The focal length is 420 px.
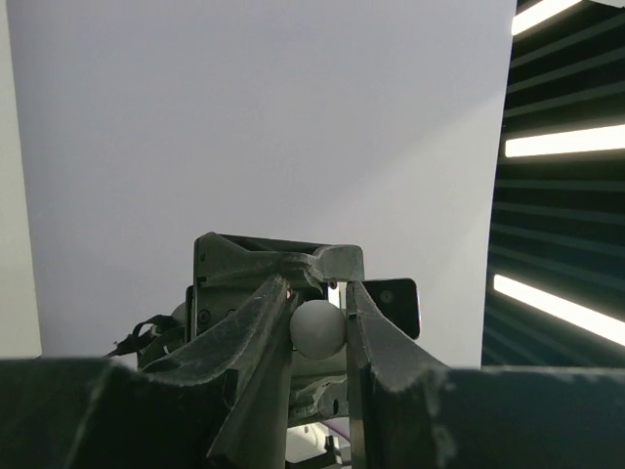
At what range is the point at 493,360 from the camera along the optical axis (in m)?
3.235

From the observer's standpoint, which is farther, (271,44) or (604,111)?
(604,111)

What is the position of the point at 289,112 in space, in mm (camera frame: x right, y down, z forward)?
(-44, -238, 835)

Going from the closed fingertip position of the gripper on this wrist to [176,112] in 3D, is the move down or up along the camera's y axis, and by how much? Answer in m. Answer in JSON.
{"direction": "up", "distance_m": 0.242}

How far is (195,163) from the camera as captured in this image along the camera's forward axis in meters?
0.805

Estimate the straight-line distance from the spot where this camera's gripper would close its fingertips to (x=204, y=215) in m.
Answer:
0.703

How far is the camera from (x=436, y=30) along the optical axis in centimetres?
87.7

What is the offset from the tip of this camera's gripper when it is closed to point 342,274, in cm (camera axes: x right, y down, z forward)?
(1.5, 0.3, 8.6)

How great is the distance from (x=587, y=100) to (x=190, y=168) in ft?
7.878

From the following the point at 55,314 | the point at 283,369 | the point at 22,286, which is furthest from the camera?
the point at 55,314

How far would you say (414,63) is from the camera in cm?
87.8

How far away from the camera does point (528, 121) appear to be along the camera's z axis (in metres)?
2.708

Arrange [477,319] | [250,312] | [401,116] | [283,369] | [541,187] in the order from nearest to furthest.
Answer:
[250,312] → [283,369] → [401,116] → [477,319] → [541,187]

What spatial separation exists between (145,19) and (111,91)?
142mm

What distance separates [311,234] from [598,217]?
84.83 inches

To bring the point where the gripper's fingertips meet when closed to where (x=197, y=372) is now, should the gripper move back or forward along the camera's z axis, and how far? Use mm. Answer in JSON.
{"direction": "back", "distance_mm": 80}

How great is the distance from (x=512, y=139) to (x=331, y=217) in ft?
7.920

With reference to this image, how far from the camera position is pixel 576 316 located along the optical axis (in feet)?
8.114

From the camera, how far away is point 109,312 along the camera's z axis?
2.625 feet

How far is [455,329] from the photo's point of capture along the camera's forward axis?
996 mm

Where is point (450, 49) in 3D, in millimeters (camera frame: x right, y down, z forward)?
(296, -395, 889)

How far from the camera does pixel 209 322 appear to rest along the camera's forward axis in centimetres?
21.3

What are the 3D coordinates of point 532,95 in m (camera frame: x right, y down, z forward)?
(1.412, -0.891, 2.637)

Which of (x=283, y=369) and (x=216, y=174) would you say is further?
(x=216, y=174)

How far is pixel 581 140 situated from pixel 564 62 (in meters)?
0.474

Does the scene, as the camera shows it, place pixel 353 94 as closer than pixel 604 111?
Yes

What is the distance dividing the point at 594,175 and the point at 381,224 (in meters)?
1.998
